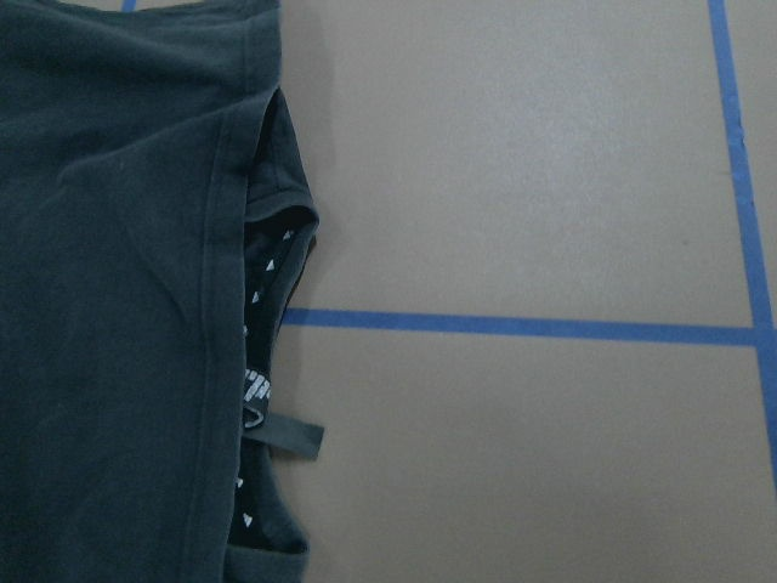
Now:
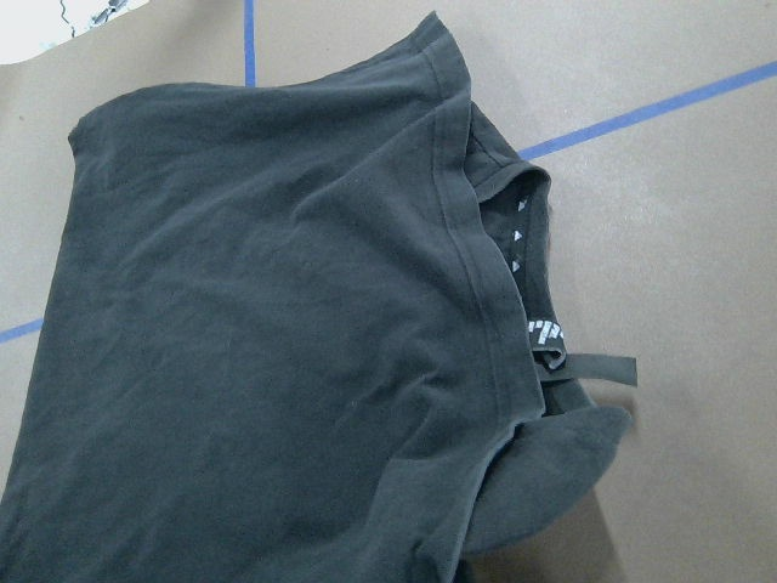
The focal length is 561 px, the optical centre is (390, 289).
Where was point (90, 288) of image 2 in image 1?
out of view
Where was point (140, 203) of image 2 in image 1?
out of view
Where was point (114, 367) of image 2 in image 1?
out of view
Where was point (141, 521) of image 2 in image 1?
out of view
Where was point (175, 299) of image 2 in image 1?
out of view
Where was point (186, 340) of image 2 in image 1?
out of view
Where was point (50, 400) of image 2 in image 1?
out of view
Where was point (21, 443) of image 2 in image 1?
out of view
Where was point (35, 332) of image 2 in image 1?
out of view
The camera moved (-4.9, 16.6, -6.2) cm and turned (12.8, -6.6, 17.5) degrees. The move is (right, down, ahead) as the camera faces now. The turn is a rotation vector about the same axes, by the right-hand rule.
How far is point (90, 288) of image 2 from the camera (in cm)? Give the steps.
Match in image 1: out of view, so can't triangulate
Estimated depth ≈ 41.4 cm
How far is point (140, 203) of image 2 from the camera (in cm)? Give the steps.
Match in image 1: out of view, so can't triangulate
Estimated depth ≈ 44.1 cm
